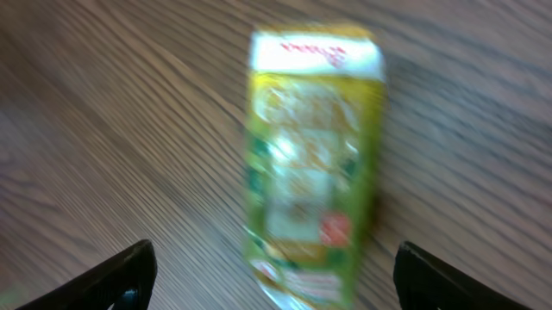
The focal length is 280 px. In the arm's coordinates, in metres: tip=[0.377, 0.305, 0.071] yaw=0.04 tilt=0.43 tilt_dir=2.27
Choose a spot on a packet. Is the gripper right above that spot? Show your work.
Packet: pixel (316, 77)
Spot straight below the gripper: (293, 224)
Error right in the image ≈ 0.009 m
Error up in the image ≈ 0.066 m
Image right, in the arm's axes = (cos(yaw), sin(yaw)) = (cos(0.04), sin(0.04)) = (0.999, 0.040)
Image up, in the arm's axes = (-sin(yaw), cos(yaw)) = (-0.040, 0.999)
Move = error right × image right + error up × image up = 0.009 × (0.999, 0.040) + 0.066 × (-0.040, 0.999) = (0.006, 0.066) m
Goal = tip + move = (0.377, 0.305) + (0.006, 0.066) = (0.383, 0.371) m
Distance to move = √(0.006² + 0.066²) = 0.066 m
Lined up (within 0.02 m)? 0.066 ≥ 0.02, so no
